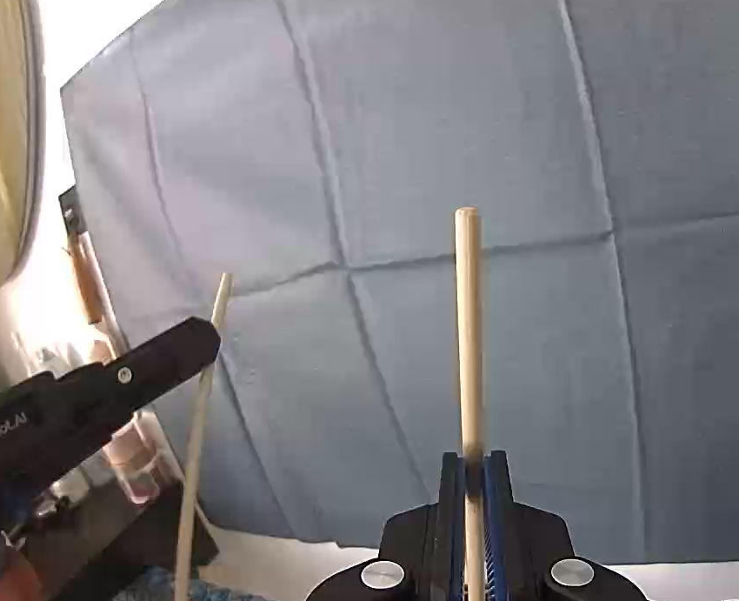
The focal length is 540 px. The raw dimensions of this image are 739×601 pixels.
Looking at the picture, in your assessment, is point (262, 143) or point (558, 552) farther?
point (262, 143)

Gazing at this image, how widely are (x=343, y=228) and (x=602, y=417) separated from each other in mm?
248

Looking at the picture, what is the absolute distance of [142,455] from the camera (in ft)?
2.21

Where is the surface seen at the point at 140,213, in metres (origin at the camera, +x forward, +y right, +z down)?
(0.550, -0.255, -0.097)

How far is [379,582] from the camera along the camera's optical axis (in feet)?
0.25

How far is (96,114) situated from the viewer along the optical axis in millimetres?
546

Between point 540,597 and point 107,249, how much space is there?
0.65 meters

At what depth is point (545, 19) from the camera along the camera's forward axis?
0.993 feet

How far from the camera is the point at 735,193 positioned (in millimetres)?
276

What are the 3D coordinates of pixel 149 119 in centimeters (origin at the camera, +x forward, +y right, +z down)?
(50.3, -23.4, -18.7)

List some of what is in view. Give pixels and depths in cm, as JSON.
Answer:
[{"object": "grey-blue cloth", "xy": [636, 193], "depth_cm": 30.9}]

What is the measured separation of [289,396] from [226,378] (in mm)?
90

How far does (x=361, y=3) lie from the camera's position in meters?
0.36

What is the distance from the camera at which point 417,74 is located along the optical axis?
1.171ft

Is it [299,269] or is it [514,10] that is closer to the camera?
[514,10]

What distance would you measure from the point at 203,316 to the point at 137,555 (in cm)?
35.2

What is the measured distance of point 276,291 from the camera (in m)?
0.48

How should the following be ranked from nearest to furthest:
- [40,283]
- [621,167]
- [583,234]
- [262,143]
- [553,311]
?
[621,167] < [583,234] < [553,311] < [262,143] < [40,283]
